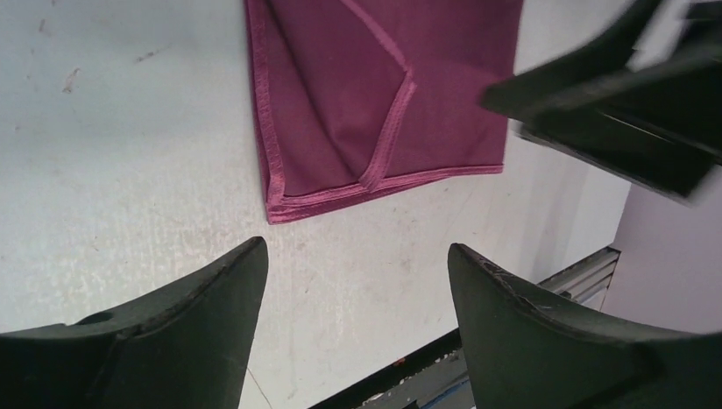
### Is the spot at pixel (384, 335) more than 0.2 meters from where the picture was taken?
yes

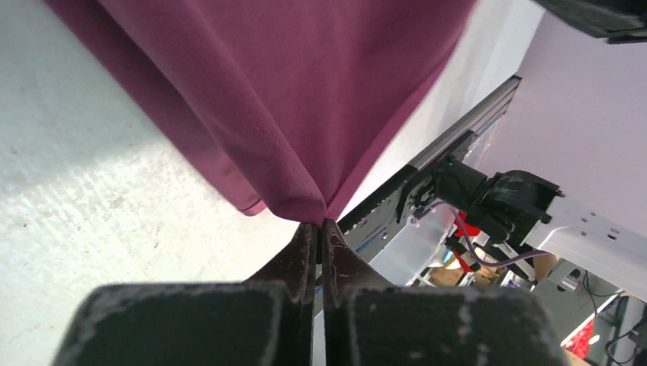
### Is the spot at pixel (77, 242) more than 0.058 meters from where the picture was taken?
yes

